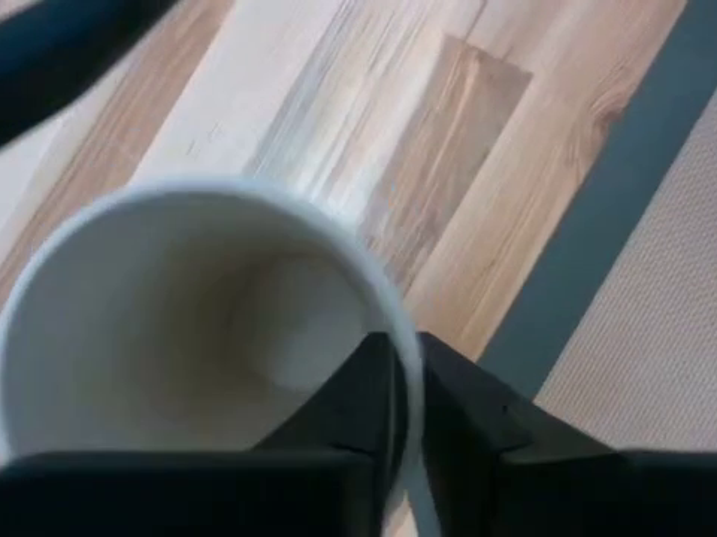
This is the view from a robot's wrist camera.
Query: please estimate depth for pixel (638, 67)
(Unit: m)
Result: 0.196
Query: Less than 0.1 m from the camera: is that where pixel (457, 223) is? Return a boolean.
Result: False
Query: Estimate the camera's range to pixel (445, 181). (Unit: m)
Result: 0.201
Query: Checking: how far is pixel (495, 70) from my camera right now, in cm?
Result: 20.2
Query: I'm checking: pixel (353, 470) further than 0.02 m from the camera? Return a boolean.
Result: True
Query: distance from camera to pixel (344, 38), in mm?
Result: 211
